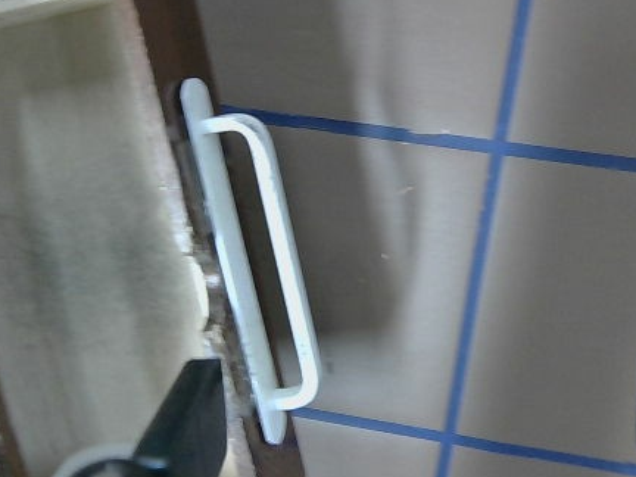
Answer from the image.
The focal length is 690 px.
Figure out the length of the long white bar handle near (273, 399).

6.2 inches.

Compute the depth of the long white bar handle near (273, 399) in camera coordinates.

14.4 inches.

